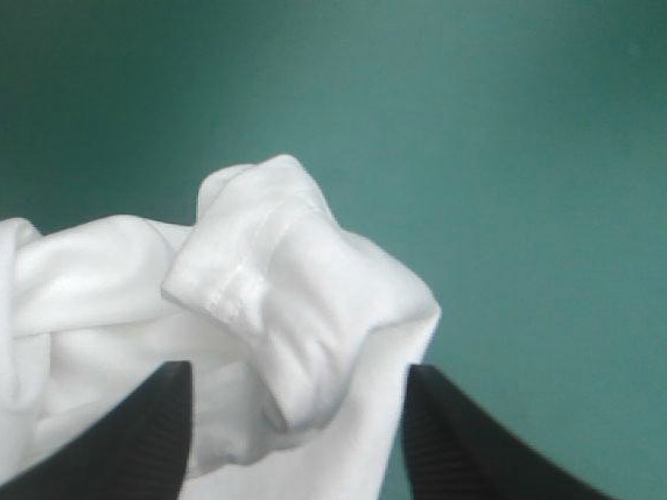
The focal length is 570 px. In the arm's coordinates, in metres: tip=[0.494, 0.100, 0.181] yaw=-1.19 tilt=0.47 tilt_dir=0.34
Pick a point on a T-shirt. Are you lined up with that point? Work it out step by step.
T-shirt: at (271, 302)
Spot straight below the gripper: (297, 398)
Gap right in the image ≈ -0.007 m
Gap up in the image ≈ 0.021 m
Image right, in the arm's axes = (cos(yaw), sin(yaw)) = (cos(-1.19), sin(-1.19)) = (0.372, -0.928)
Image up, in the arm's axes = (-sin(yaw), cos(yaw)) = (0.928, 0.372)
Move = gap right * image right + gap up * image up = -0.007 * (0.372, -0.928) + 0.021 * (0.928, 0.372) = (0.017, 0.014) m
New position = tip + move = (0.494, 0.100) + (0.017, 0.014) = (0.511, 0.114) m
Length of the move = sqrt(0.017^2 + 0.014^2) = 0.022 m
Lined up (within 0.02 m)? 0.022 >= 0.02, so no
